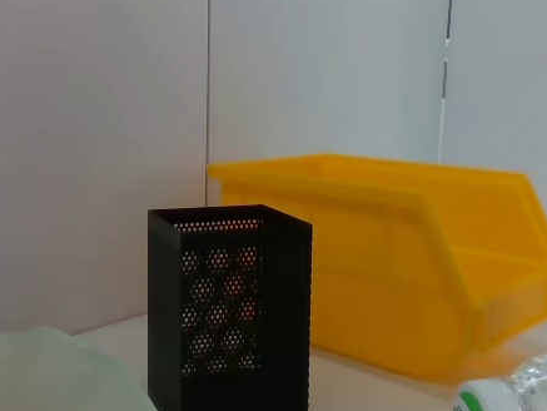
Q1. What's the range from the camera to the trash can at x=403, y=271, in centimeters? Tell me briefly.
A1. The estimated depth of the trash can at x=403, y=271 from the camera is 45.1 cm.

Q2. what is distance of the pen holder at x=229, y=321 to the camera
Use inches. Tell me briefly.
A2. From the lens, the pen holder at x=229, y=321 is about 14.9 in away.

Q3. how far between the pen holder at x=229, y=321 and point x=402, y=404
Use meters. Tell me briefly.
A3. The Euclidean distance from the pen holder at x=229, y=321 to point x=402, y=404 measures 0.124 m.

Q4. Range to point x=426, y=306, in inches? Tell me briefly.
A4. From the lens, point x=426, y=306 is about 17.5 in away.

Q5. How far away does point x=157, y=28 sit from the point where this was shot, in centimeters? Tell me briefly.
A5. In camera coordinates, point x=157, y=28 has a depth of 55.5 cm.

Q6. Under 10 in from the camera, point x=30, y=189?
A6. no

